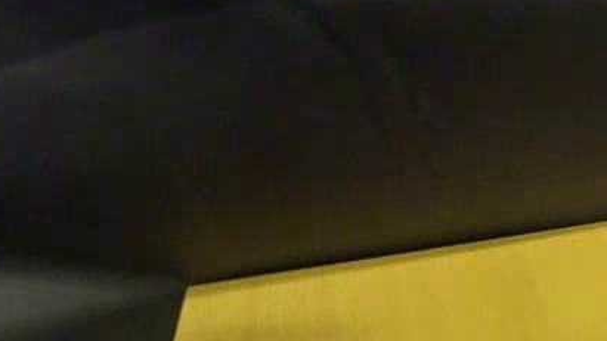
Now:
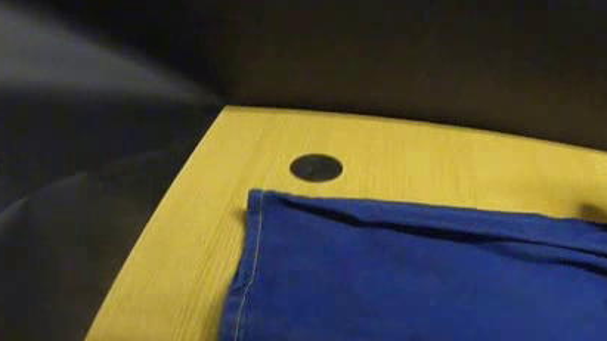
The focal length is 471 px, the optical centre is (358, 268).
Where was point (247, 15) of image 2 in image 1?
[141, 189]
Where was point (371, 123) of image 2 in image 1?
[385, 269]
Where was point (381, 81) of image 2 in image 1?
[382, 221]
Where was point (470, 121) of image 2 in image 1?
[519, 232]
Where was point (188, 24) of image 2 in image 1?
[70, 220]
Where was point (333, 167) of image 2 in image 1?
out of view
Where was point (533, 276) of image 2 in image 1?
out of view
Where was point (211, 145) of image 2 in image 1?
out of view
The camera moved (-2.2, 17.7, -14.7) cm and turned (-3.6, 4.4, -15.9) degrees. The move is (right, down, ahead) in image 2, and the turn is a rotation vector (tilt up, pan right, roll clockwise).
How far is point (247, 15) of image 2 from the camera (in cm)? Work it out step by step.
In image 1: (141, 189)
Lens distortion: too large to triangulate
Depth by eye ~ 40.1 cm
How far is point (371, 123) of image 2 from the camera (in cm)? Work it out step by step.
In image 1: (385, 269)
Lens distortion: too large to triangulate
Depth by eye ~ 55.4 cm
